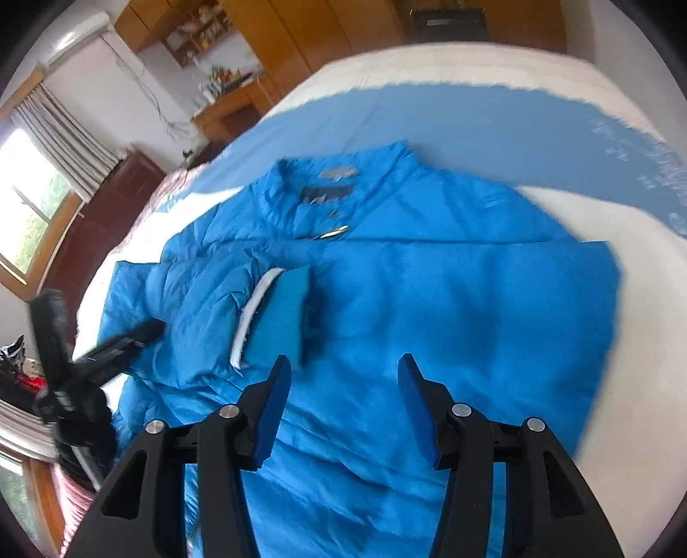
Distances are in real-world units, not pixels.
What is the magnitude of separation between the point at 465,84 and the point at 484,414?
0.504 m

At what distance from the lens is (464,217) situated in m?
0.186

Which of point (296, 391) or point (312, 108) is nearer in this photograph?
point (296, 391)

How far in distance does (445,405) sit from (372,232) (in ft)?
0.538

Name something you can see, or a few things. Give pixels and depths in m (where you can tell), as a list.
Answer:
- cuff (283, 318): 0.182 m
- bed cover (472, 111): 0.276 m
- bright blue padded jacket (430, 291): 0.169 m
- desk (232, 107): 1.890 m
- dark cabinet (98, 219)
- window (30, 206)

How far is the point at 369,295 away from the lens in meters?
0.183

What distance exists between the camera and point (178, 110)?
188.3 cm

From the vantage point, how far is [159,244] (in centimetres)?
41.8

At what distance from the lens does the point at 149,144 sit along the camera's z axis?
1.751 m

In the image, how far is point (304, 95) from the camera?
54.5cm

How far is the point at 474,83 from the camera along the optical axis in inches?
12.72

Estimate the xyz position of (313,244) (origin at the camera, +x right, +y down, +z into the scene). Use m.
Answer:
(-0.027, -0.040, 0.225)

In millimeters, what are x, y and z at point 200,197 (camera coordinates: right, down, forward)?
(-276, -180, 430)

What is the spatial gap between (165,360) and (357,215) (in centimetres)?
22.7

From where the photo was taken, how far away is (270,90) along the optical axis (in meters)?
1.685

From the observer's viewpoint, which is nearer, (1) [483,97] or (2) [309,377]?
(2) [309,377]

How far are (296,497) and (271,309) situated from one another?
0.440ft

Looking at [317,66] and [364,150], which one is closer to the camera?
[364,150]
